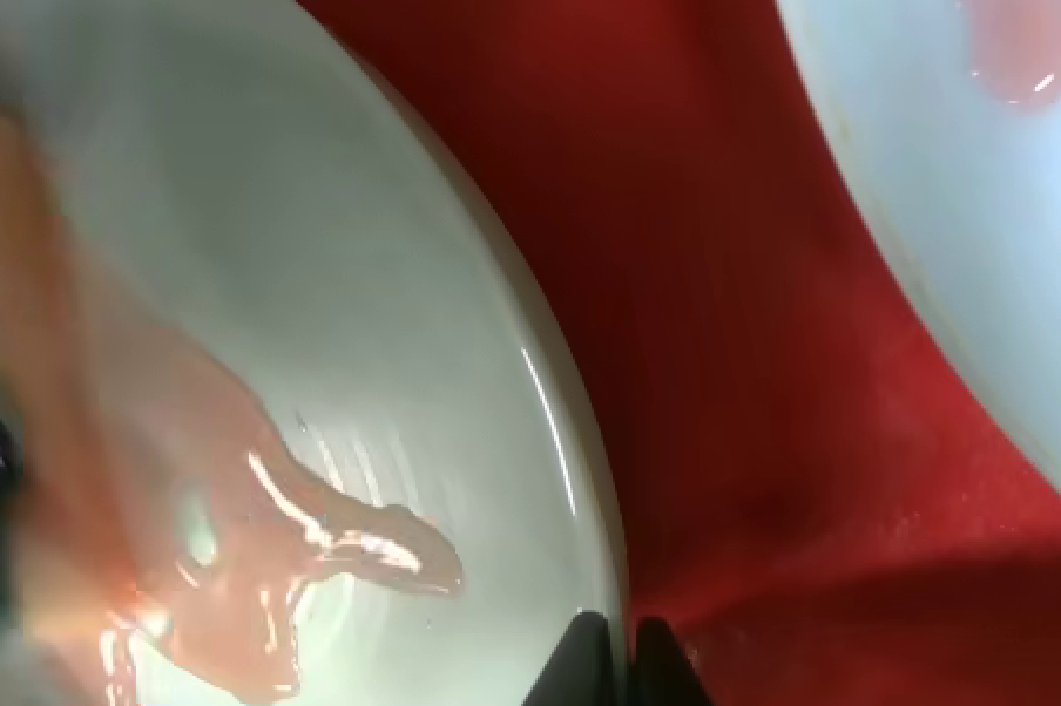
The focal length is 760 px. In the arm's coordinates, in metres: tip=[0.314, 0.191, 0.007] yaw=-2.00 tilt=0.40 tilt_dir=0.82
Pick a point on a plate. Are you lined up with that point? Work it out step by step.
Plate: pixel (266, 195)
Spot straight below the gripper: (653, 592)
Offset right in the image ≈ -0.058 m
Offset up in the image ≈ 0.053 m
Image right, in the arm's axes = (cos(yaw), sin(yaw)) = (cos(-2.00), sin(-2.00)) = (-0.416, -0.909)
Image up, in the arm's axes = (-sin(yaw), cos(yaw)) = (0.909, -0.416)
Move = offset right × image right + offset up × image up = -0.058 × (-0.416, -0.909) + 0.053 × (0.909, -0.416) = (0.072, 0.031) m
Target = tip + move = (0.314, 0.191) + (0.072, 0.031) = (0.386, 0.222) m
Distance to move = √(0.072² + 0.031²) = 0.078 m
Lined up (within 0.02 m)? 0.078 ≥ 0.02, so no
